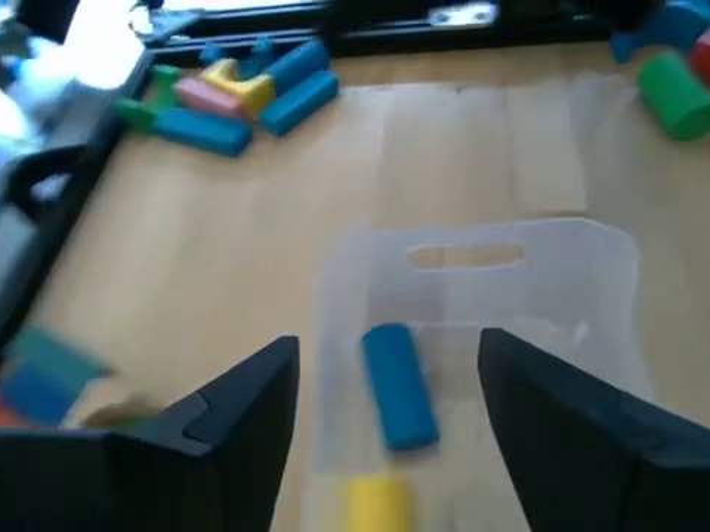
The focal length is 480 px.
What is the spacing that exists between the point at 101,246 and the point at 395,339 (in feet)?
0.811

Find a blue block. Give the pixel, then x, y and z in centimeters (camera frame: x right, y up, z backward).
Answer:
(401, 386), at (2.3, -6.0, -23.9)

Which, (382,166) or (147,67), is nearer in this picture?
(382,166)

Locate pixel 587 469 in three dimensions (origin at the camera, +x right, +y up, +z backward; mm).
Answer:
(32, -28, -67)

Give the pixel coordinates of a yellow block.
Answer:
(370, 500)

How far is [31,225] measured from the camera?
0.360 meters

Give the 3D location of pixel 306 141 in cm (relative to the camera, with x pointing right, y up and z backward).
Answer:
(-4.0, 10.3, -39.5)

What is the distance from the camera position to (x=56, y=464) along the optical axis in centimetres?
3.4

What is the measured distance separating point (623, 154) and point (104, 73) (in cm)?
48.1

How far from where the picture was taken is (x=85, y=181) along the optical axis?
0.386 m

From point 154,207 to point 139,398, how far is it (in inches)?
6.67

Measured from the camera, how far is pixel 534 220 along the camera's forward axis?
0.324m

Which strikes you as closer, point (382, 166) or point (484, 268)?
point (484, 268)

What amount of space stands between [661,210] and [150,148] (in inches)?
15.67

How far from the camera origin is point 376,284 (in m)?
0.310

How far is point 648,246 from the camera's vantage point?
0.304 m

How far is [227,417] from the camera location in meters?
0.063

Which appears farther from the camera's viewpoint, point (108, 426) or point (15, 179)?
point (15, 179)

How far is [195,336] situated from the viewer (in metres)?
0.304
